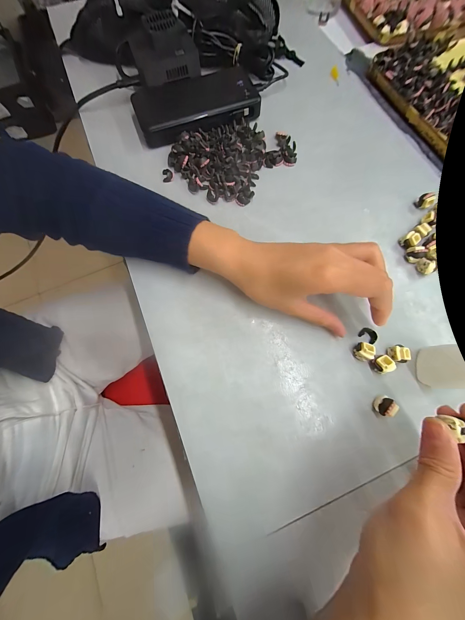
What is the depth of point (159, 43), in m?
0.265
